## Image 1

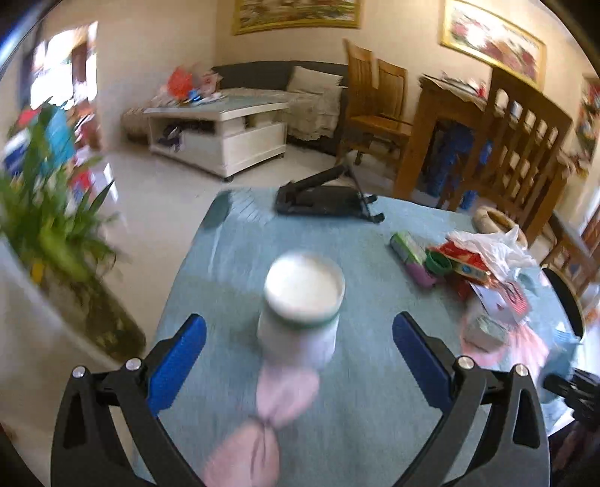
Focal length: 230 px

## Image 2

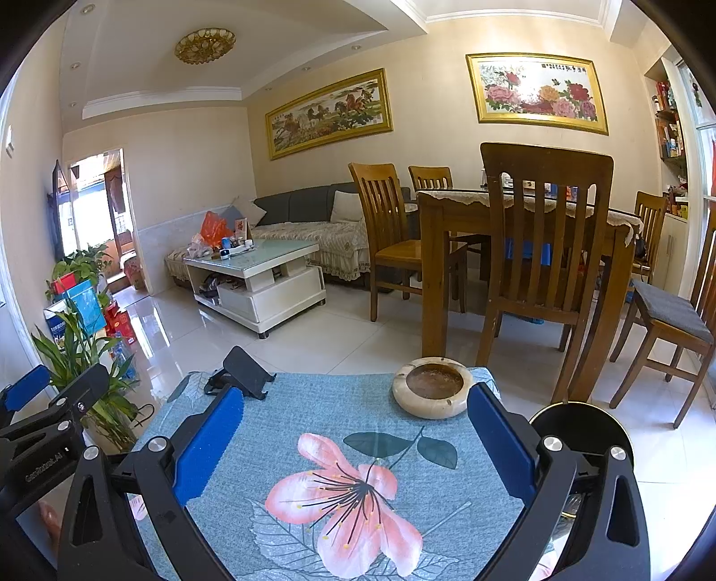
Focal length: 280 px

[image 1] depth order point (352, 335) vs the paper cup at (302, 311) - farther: point (352, 335)
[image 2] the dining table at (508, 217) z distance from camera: 75.4 centimetres
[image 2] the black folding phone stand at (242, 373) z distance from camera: 45.9 centimetres
